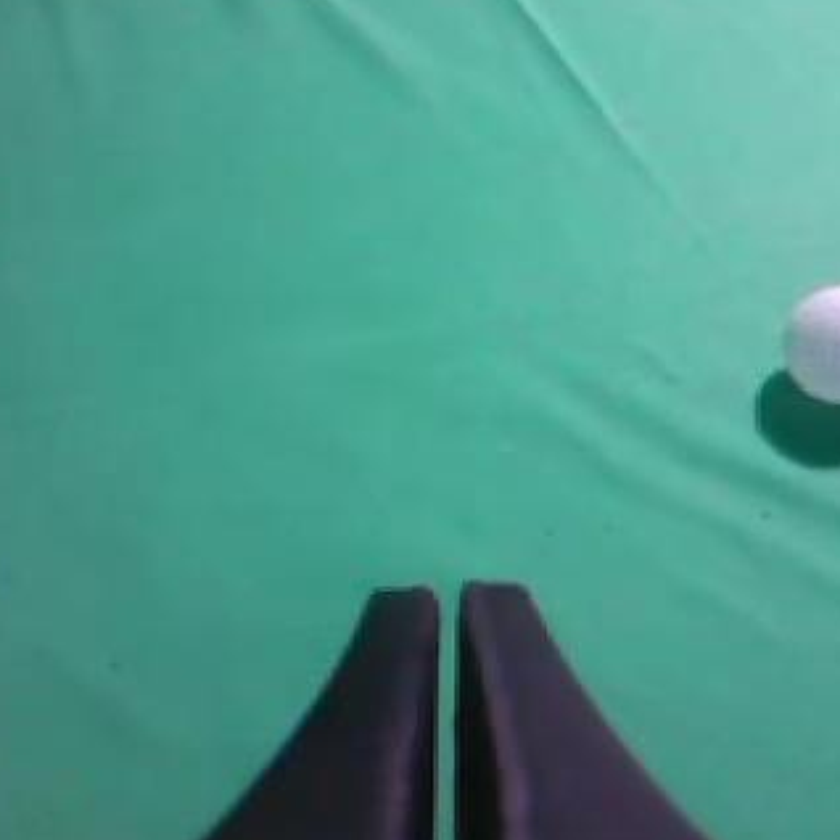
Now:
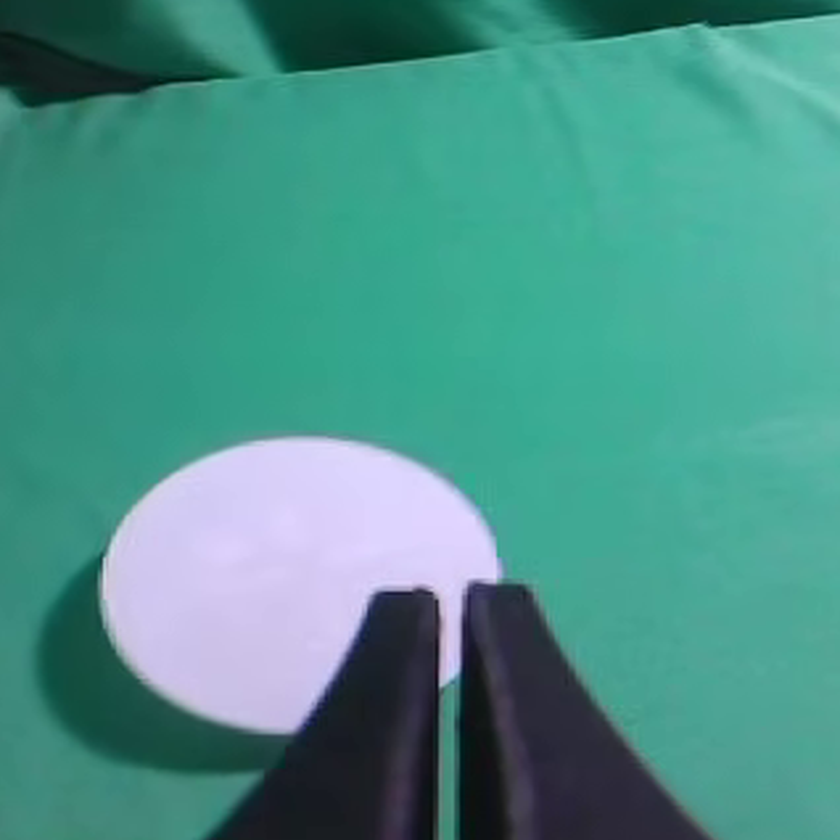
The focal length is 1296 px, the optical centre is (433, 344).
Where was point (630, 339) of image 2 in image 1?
[110, 257]
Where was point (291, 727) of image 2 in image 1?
out of view
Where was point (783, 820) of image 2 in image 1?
[233, 759]
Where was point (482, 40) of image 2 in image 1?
out of view
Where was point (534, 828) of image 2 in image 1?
on the gripper
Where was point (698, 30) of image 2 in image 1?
out of view
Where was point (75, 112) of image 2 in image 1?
out of view
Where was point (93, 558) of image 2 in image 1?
out of view
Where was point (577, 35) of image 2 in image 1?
out of view
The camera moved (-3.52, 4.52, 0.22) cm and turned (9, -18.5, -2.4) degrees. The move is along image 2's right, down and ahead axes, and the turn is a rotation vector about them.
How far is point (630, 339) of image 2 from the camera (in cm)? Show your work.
Match in image 1: (110, 257)
Lens distortion: small
Corrected for the turn = (110, 257) rotated by (-9, 18.5, 2.4) degrees = (535, 458)
Disparity in y = 458 - 339 = 119 px
Pixels from centre = 458 - 344 = 114 px
Depth = (focal length * move down - pixels from centre * move ahead) / disparity = (1296 * 4.52 - 114 * 0.22) / 119 = (5857.92 - 25.08) / 119 = 5832.84 / 119 = 49.0 cm
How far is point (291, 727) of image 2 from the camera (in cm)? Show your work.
Match in image 1: out of view, so can't triangulate
Estimated depth ~ 34.1 cm
